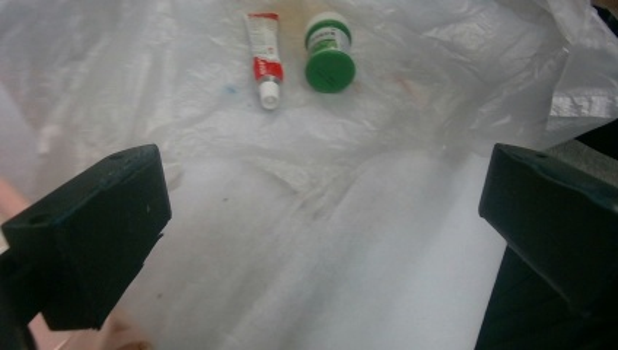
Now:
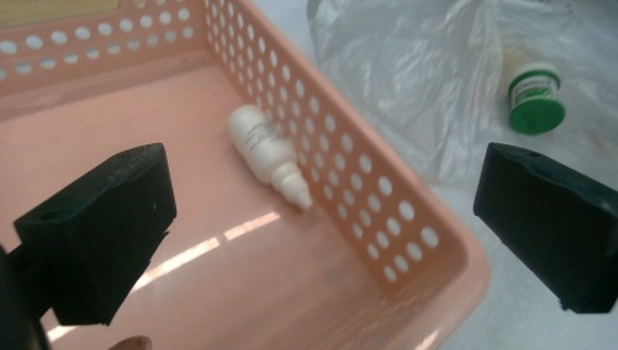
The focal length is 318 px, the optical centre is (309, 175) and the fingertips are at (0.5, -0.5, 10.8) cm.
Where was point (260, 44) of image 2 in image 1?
out of view
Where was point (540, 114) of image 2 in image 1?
[333, 68]
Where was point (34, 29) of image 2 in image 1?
out of view
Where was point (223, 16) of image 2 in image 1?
out of view
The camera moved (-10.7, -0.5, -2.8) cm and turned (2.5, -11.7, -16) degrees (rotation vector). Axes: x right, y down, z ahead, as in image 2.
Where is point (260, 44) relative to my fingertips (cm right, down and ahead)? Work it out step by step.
Match in image 1: out of view, so can't triangulate
Estimated depth ≈ 20.1 cm
Right of the camera = (x − centre x) × depth ÷ focal length = (260 − 309) × 20.1 ÷ 318 = -3.1 cm
Down from the camera = (y − centre y) × depth ÷ focal length = (44 − 175) × 20.1 ÷ 318 = -8.3 cm
Offset = (right, down, depth) − fingertips = (-3.1, -8.3, 20.1) − (0.5, -0.5, 10.8) = (-3.6, -7.8, 9.3) cm
Between the fingers? no
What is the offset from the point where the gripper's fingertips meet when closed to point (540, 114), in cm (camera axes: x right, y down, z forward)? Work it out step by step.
Match in image 1: (333, 68)
Lens distortion: small
Corrected for the turn = (333, 68) rotated by (-2.5, 11.7, 16) degrees = (427, 99)
Disparity in x = 427 − 540 = -113 px
Pixels from centre = 427 − 309 = 118 px
Depth = (focal length × move right − pixels from centre × move ahead) ÷ disparity = (318 × (-10.7) − 118 × (-2.8)) ÷ (-113) = (-3402.6 − (-330.4)) ÷ (-113) = -3072.2 ÷ (-113) = 27.2 cm
Right of the camera ≈ 20.0 cm
Down from the camera ≈ -5.3 cm
Offset = (right, down, depth) − fingertips = (20.0, -5.3, 27.2) − (0.5, -0.5, 10.8) = (19.5, -4.8, 16.4) cm
Between the fingers? no
